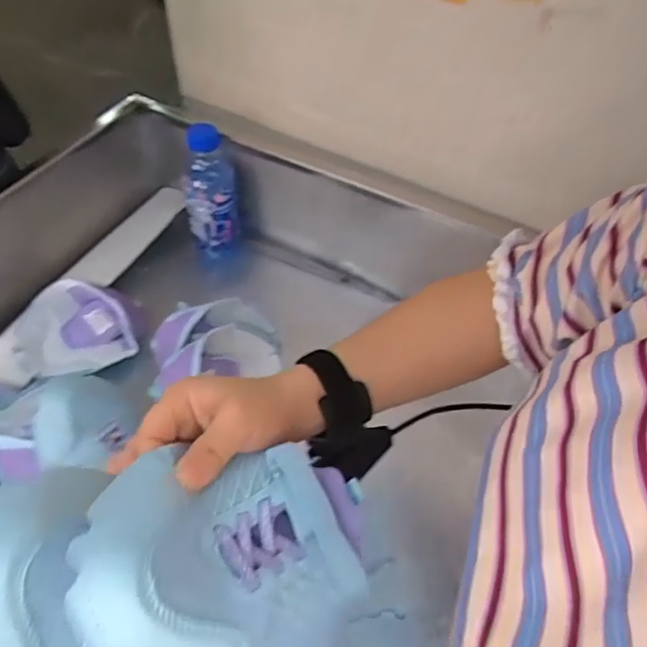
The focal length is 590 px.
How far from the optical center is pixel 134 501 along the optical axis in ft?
0.93

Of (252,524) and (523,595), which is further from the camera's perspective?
(252,524)

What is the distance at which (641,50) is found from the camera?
549 mm

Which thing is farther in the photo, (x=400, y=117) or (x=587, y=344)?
(x=400, y=117)

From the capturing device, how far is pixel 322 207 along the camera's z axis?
833 mm

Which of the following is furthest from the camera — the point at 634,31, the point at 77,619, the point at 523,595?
the point at 634,31

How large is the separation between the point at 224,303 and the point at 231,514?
0.45 m

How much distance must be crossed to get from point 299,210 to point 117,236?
281 mm

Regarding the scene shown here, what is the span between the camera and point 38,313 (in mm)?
775

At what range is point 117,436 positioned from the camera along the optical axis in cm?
63.8

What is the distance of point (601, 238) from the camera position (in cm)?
34.3

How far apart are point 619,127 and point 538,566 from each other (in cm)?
50.2

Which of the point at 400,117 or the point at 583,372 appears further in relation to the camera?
the point at 400,117

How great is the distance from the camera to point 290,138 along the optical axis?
79.1cm

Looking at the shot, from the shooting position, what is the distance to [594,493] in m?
0.27

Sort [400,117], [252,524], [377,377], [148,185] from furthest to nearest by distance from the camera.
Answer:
[148,185] → [400,117] → [377,377] → [252,524]

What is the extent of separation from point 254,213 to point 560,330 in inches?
23.89

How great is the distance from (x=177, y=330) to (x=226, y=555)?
47.6 cm

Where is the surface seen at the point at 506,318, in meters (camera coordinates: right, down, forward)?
(0.129, -0.004, 0.416)

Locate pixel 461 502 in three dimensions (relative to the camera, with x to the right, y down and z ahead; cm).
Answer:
(13.0, 16.9, 55.6)

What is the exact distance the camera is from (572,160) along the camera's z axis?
2.065ft

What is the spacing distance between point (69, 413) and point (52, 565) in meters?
0.37

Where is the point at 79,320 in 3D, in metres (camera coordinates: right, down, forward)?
(-0.323, -0.004, 0.779)
